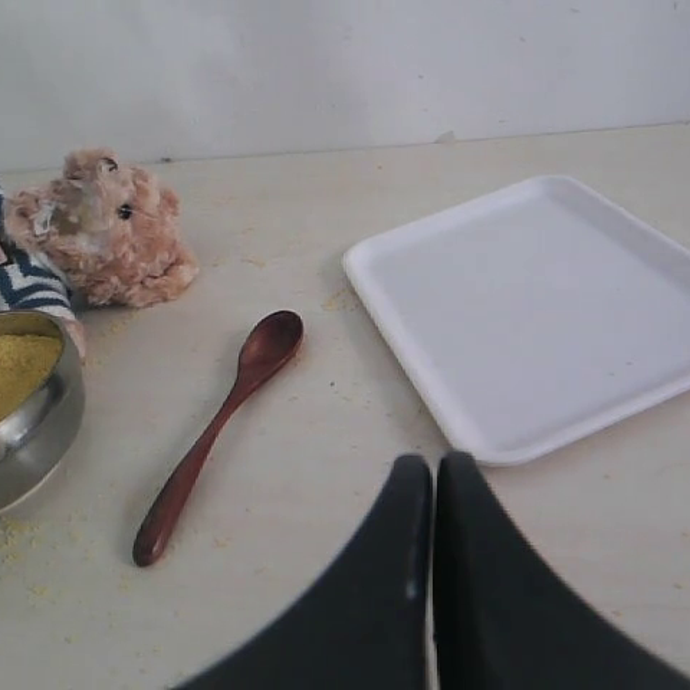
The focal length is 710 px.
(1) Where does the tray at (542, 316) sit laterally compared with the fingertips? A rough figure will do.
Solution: For the tray at (542, 316): 7cm right.
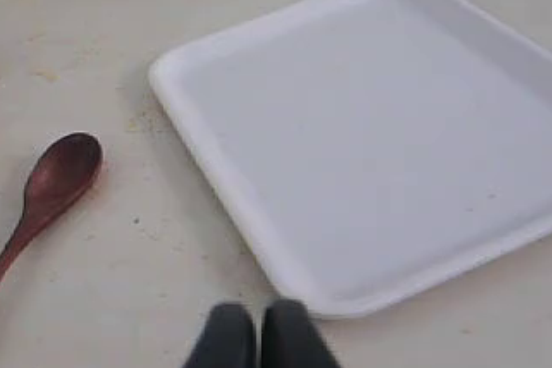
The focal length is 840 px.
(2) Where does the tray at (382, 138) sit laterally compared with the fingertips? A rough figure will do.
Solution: For the tray at (382, 138): 7cm right.
